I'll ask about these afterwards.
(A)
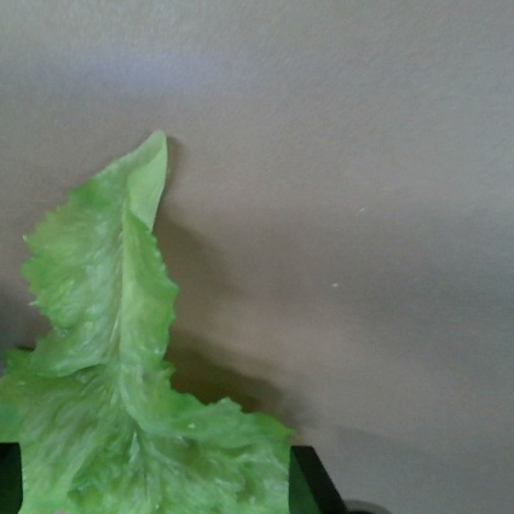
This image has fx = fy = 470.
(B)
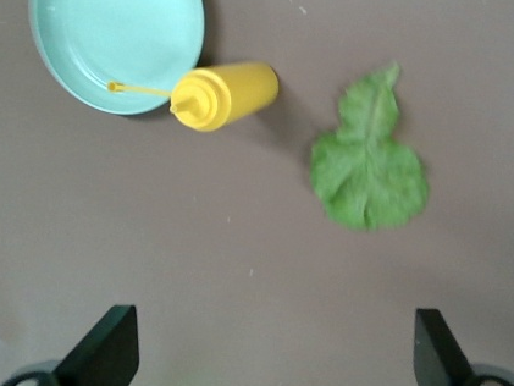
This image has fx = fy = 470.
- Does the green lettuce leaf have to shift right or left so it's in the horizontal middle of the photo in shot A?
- Right
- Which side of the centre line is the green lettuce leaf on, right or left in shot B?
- Right
